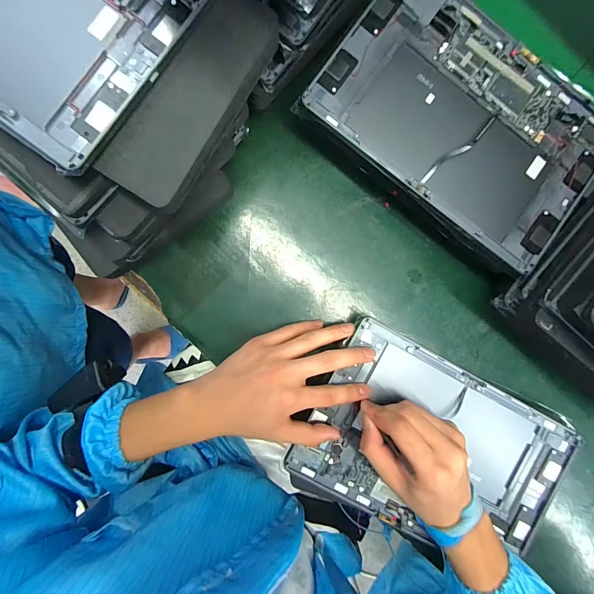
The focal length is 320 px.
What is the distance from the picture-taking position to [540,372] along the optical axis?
0.353 metres

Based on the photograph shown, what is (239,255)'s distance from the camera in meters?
0.329

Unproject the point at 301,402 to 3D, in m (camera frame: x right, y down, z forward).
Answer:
(0.004, 0.092, 0.281)

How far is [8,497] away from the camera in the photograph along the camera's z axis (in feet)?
0.821

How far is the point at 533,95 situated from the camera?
28.8 cm

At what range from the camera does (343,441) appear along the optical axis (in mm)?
319

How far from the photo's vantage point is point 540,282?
0.282 meters

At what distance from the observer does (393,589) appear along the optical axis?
621 millimetres

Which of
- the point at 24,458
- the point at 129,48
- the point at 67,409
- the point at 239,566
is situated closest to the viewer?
the point at 129,48

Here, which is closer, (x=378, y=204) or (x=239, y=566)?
(x=239, y=566)

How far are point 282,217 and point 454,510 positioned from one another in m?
0.304

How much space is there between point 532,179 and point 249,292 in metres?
0.288

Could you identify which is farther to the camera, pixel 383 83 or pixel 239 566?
pixel 383 83

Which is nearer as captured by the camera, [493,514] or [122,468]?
[122,468]

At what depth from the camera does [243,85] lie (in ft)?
0.722

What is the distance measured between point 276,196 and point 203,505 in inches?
11.68

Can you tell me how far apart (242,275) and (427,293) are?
0.648 feet

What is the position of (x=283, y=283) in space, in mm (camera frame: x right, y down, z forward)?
(-14, -14, 333)

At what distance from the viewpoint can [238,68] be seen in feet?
0.700

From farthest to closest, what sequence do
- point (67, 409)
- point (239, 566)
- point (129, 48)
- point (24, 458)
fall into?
point (67, 409), point (24, 458), point (239, 566), point (129, 48)

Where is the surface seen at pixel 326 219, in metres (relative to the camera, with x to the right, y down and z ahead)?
(0.031, -0.082, 0.336)

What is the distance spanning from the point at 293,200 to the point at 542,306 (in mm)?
243

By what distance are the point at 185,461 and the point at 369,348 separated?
0.282 metres
